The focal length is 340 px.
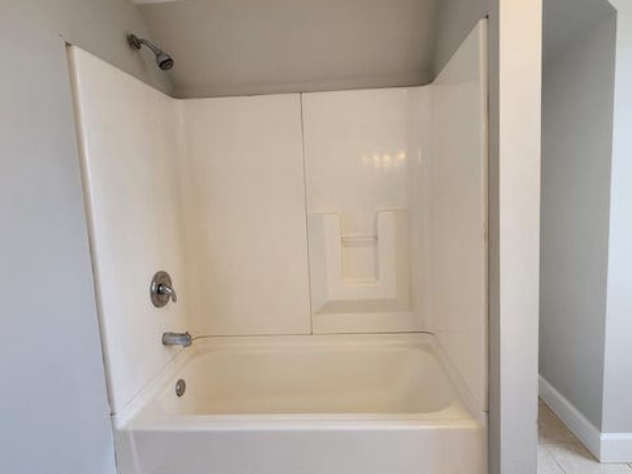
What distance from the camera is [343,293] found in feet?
6.63

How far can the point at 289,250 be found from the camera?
2039 mm

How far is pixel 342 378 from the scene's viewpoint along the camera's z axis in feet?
6.50

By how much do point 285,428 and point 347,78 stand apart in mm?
1789

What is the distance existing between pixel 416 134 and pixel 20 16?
65.8 inches

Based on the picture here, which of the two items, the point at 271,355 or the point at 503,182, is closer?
the point at 503,182

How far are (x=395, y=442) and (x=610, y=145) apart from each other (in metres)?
1.53

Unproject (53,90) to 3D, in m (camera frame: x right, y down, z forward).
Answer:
(-0.87, -0.49, 1.16)

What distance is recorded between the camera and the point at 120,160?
4.80ft

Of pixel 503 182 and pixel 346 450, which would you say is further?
pixel 346 450

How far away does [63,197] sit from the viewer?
1196 millimetres

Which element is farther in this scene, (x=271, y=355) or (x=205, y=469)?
(x=271, y=355)

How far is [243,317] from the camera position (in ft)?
6.91

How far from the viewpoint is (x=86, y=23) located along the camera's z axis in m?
1.33

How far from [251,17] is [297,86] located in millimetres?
408

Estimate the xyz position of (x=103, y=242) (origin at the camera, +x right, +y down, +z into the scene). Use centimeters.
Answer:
(-81, 2, 135)

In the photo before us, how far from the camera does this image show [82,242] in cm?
128

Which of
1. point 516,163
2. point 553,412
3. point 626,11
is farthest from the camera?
point 553,412

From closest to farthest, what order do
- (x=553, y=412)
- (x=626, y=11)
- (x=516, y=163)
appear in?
1. (x=516, y=163)
2. (x=626, y=11)
3. (x=553, y=412)

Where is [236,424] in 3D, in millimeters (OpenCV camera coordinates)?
(-305, 732, 1364)

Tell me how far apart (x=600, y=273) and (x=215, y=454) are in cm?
183

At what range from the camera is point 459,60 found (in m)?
1.30

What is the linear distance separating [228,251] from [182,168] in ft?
1.81
